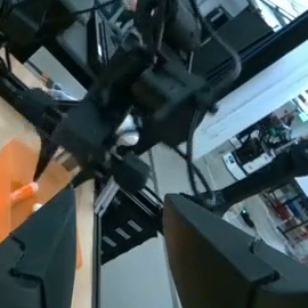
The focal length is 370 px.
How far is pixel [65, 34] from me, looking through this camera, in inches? approximately 38.6 in
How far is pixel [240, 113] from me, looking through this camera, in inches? approximately 149.8 in
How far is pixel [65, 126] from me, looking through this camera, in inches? approximately 14.8 in
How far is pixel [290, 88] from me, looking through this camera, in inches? approximately 145.3 in
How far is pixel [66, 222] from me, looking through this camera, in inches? approximately 3.2 in
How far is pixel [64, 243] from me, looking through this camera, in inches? approximately 3.0 in
